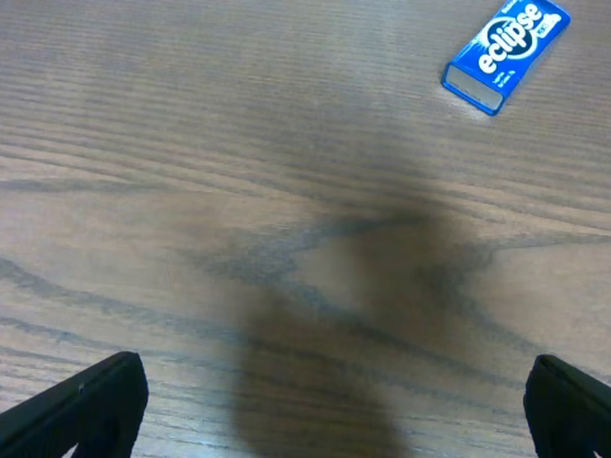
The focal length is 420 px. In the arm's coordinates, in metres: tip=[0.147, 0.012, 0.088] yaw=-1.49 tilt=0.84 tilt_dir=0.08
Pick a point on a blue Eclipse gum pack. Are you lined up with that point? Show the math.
Blue Eclipse gum pack: pixel (484, 74)
Spot straight below the gripper: (329, 385)
Offset right in the picture ≈ 0.082 m
Offset up in the picture ≈ 0.160 m
Picture right, in the arm's axes = (cos(yaw), sin(yaw)) = (cos(-1.49), sin(-1.49)) = (0.081, -0.997)
Picture up, in the arm's axes = (-sin(yaw), cos(yaw)) = (0.997, 0.081)
Move = offset right × picture right + offset up × picture up = 0.082 × (0.081, -0.997) + 0.160 × (0.997, 0.081) = (0.166, -0.069) m
Target = tip + move = (0.147, 0.012) + (0.166, -0.069) = (0.313, -0.057) m
Length of the move = √(0.166² + (-0.069)²) = 0.180 m
Lined up (within 0.02 m)? 0.180 ≥ 0.02, so no
